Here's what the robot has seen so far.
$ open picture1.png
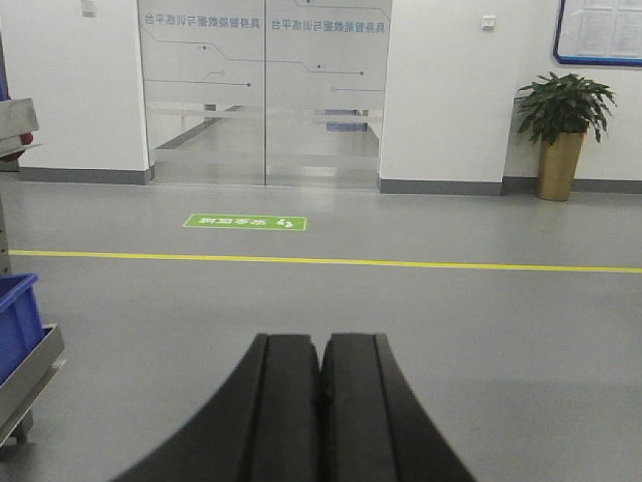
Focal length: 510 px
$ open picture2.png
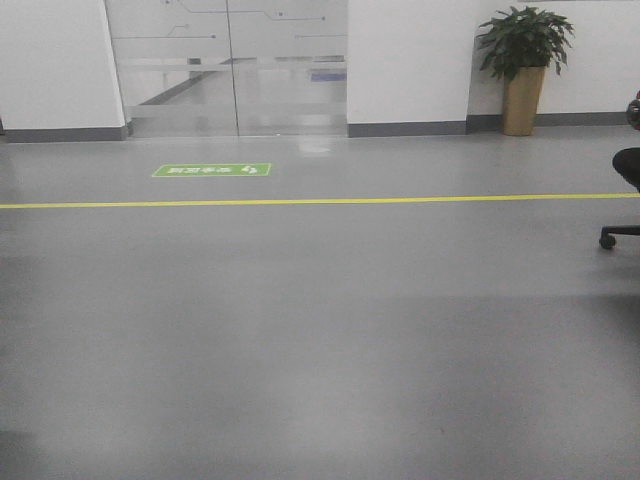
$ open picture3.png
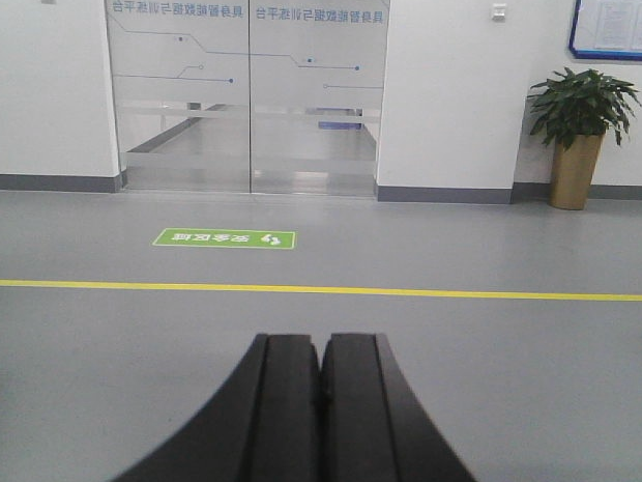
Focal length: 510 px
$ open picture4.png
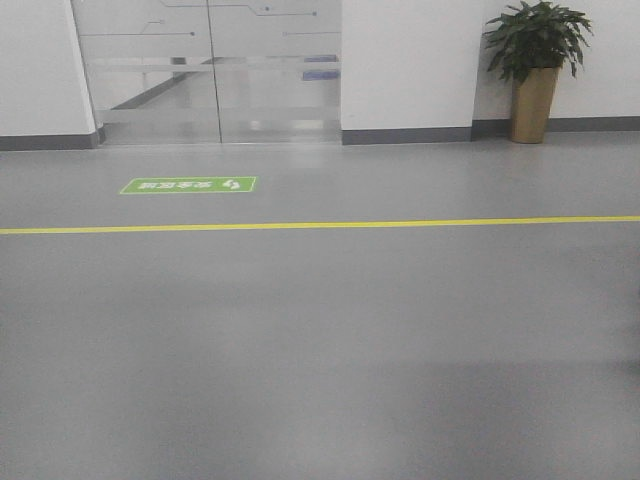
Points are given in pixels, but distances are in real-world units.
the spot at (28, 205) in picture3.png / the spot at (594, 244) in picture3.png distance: 3.40 m
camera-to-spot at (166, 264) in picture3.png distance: 2.42 m
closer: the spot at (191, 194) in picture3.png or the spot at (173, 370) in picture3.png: The spot at (173, 370) in picture3.png
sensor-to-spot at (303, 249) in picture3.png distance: 2.65 m
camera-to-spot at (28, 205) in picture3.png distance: 3.19 m
